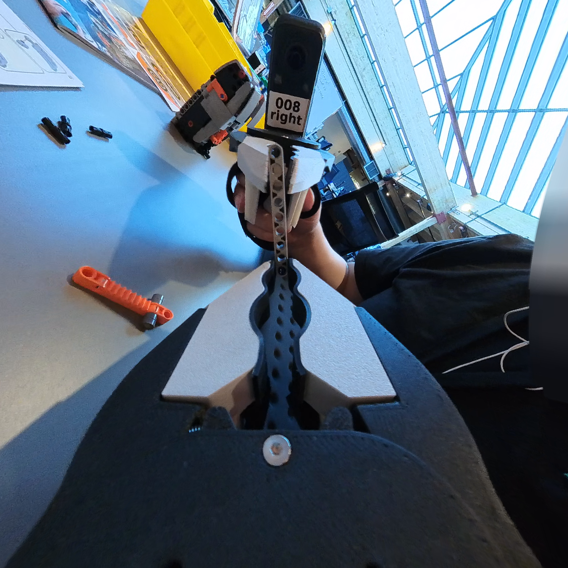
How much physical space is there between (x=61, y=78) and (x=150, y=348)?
0.722ft

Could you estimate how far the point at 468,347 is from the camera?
0.901 ft

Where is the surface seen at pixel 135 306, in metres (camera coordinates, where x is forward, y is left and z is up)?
(0.140, 0.087, -0.013)

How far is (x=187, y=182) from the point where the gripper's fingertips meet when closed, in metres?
0.189

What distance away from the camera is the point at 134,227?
0.174 m

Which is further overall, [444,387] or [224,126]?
[224,126]

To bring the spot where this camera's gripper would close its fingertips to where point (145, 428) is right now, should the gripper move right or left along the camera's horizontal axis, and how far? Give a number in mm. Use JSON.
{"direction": "left", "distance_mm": 33}

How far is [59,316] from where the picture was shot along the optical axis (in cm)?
11.2

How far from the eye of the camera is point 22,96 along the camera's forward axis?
5.88 inches

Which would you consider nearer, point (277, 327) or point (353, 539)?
point (353, 539)

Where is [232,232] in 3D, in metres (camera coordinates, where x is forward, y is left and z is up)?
(0.305, 0.066, 0.066)

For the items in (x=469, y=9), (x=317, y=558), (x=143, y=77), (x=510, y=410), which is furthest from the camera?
(x=469, y=9)

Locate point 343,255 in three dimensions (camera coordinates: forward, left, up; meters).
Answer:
(1.658, -0.415, 0.197)

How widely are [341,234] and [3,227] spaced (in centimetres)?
144.1

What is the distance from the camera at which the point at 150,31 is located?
1.356ft

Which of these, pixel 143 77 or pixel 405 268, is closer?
pixel 143 77

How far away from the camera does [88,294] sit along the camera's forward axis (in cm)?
12.6

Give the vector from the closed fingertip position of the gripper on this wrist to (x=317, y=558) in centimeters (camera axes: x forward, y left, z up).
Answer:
(-11.5, -0.6, -5.8)

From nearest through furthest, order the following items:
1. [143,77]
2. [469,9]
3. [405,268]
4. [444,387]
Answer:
[444,387], [143,77], [405,268], [469,9]

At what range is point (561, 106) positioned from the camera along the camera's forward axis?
401.3 cm

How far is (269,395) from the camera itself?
0.590 feet

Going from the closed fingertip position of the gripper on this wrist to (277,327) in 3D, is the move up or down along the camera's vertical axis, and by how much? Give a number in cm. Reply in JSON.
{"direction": "down", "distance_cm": 5.8}

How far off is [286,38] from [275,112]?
2.06 inches

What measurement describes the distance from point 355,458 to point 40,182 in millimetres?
196

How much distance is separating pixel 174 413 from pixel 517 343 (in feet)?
1.098

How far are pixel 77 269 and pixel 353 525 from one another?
158 mm

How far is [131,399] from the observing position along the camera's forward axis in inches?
2.52
